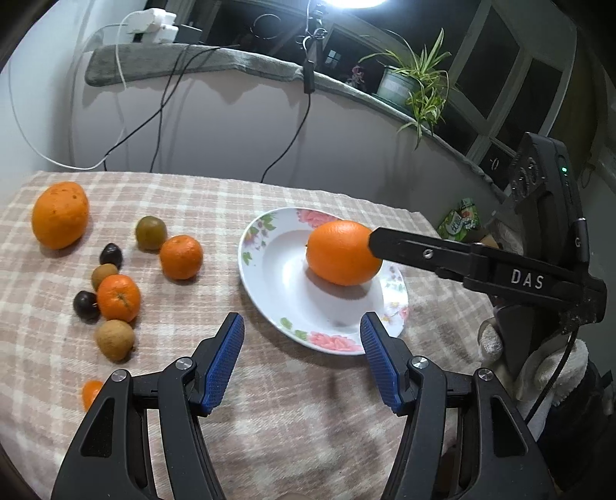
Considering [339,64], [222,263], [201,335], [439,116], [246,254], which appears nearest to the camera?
[201,335]

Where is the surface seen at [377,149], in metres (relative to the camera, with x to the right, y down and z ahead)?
(0.186, -0.267, 0.530)

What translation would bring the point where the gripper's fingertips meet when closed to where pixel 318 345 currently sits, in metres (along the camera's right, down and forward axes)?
(0.011, 0.029, 0.031)

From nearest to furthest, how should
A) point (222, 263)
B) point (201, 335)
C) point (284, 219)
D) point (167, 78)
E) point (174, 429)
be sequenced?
point (174, 429)
point (201, 335)
point (222, 263)
point (284, 219)
point (167, 78)

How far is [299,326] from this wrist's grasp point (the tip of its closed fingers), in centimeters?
5.0

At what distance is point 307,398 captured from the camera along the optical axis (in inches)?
6.07

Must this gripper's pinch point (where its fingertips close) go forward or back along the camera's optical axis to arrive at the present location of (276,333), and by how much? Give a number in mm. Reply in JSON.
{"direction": "forward", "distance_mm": 59}

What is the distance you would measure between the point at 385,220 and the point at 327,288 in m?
0.242

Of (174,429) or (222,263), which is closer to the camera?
(174,429)

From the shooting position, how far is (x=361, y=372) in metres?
0.186

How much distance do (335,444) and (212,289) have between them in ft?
0.539

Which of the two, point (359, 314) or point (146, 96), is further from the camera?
point (146, 96)

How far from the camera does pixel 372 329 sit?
0.328 ft

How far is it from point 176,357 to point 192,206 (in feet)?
0.601

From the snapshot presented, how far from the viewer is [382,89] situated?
500 millimetres

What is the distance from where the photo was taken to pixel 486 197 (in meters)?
0.790

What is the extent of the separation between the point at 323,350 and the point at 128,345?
0.138 m

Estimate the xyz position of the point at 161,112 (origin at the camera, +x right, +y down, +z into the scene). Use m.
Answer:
(-0.270, -0.273, 0.329)

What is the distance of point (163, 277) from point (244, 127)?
0.359 metres

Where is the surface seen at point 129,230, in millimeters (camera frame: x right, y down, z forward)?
(-182, -27, 199)

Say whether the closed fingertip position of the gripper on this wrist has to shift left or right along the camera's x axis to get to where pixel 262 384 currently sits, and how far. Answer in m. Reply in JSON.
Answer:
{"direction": "left", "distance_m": 0.029}

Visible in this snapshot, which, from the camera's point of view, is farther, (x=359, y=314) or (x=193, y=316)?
(x=359, y=314)

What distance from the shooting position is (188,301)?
0.179 metres

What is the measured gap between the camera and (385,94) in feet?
1.625

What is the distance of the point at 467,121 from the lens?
1.271 m

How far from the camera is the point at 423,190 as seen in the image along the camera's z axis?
2.226 feet

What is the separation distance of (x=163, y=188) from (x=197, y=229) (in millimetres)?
93
